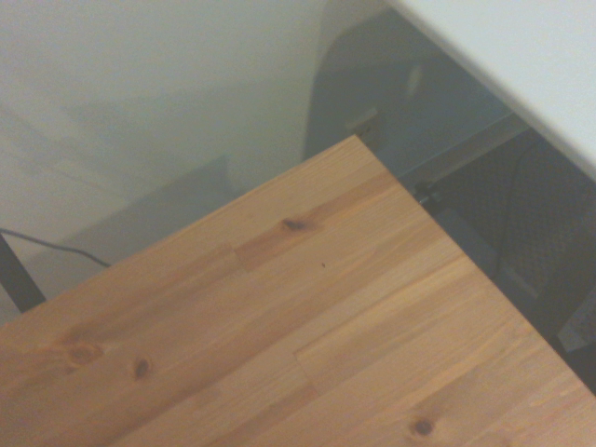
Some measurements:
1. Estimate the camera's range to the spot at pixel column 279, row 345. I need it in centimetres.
50.5 centimetres
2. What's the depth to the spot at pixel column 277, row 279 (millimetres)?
541 millimetres
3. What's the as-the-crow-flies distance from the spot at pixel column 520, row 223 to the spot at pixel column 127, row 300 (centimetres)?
111.6 centimetres
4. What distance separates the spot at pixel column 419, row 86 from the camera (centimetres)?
119.7 centimetres
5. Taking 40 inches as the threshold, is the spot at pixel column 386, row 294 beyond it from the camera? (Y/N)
N
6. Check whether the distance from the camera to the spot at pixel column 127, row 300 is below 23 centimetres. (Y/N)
N
